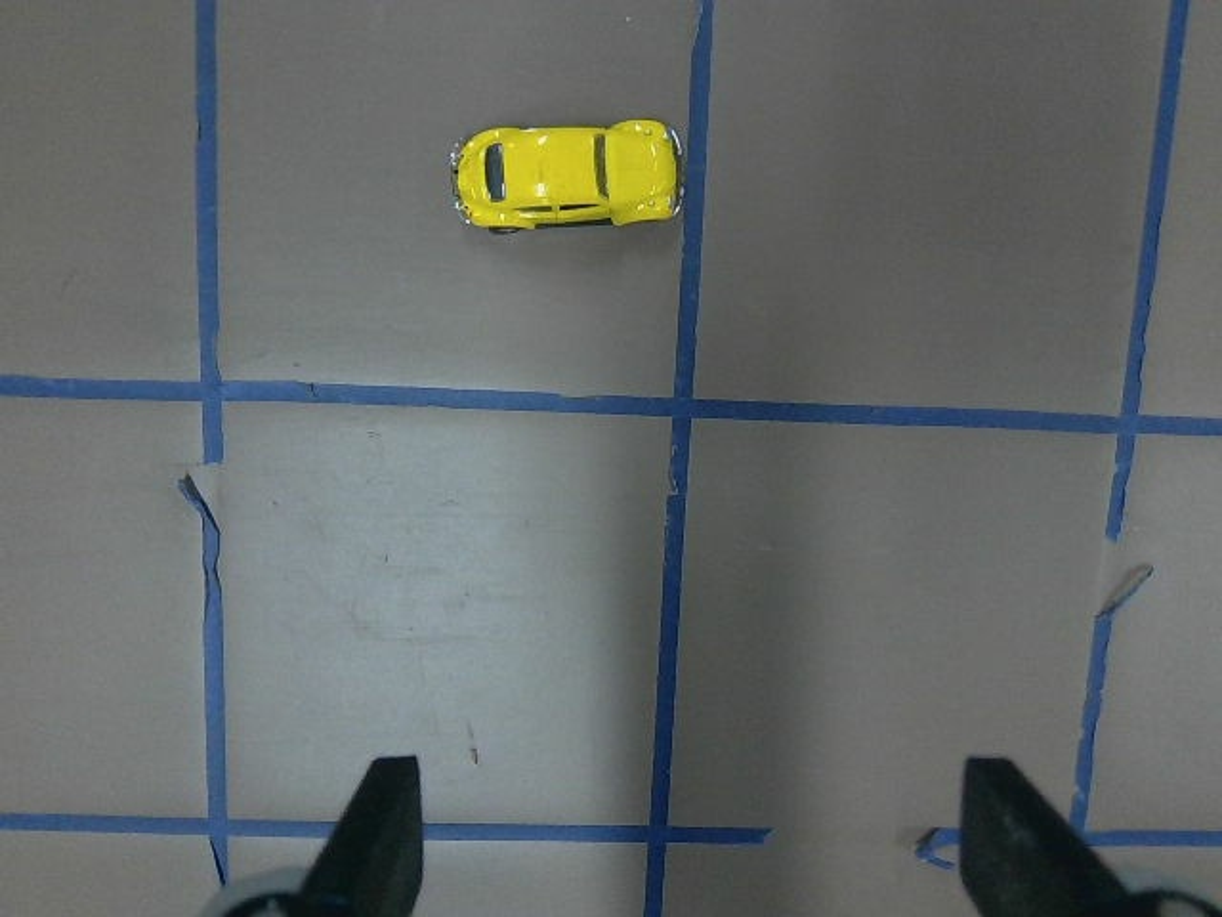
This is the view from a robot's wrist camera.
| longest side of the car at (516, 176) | 111 millimetres. |
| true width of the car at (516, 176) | 44 millimetres. |
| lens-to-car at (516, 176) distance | 414 millimetres. |
